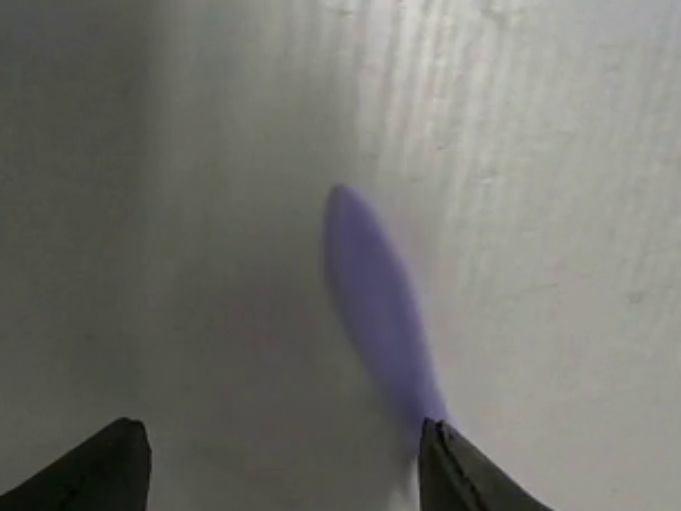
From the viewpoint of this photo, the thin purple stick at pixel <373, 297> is 150 millimeters away.
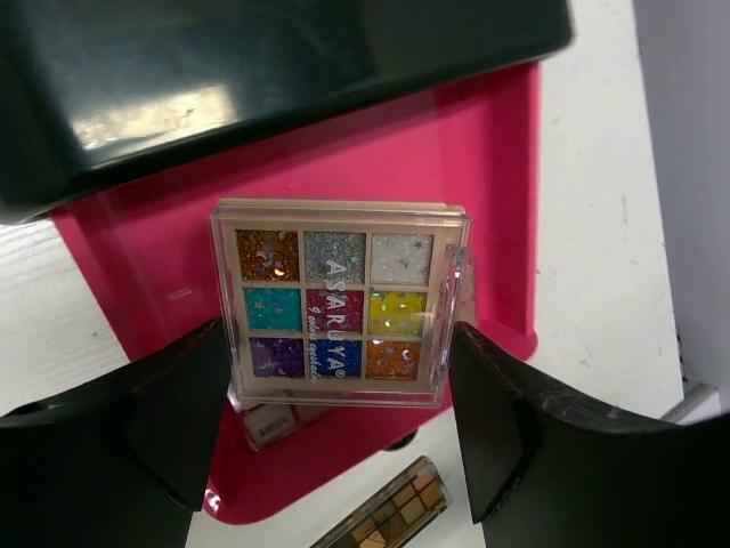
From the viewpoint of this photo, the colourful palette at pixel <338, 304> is 135 millimeters away.
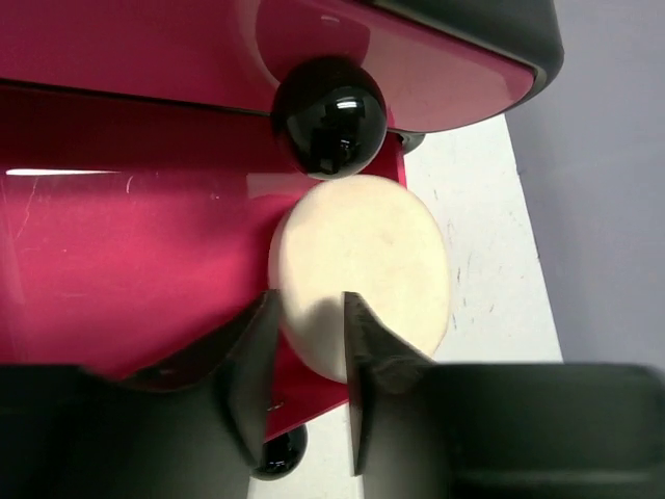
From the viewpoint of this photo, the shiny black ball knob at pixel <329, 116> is 98 millimeters away.
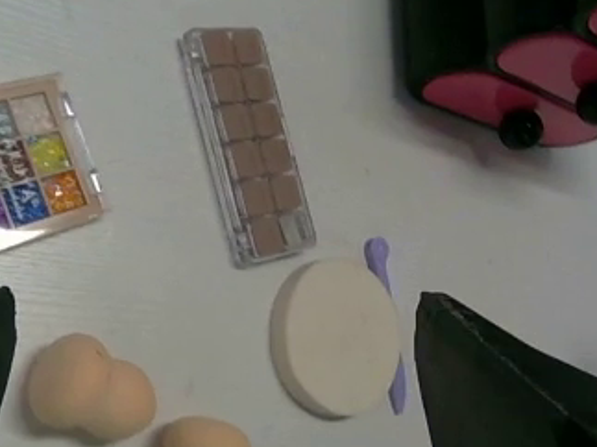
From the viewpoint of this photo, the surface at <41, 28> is 337 millimeters away.
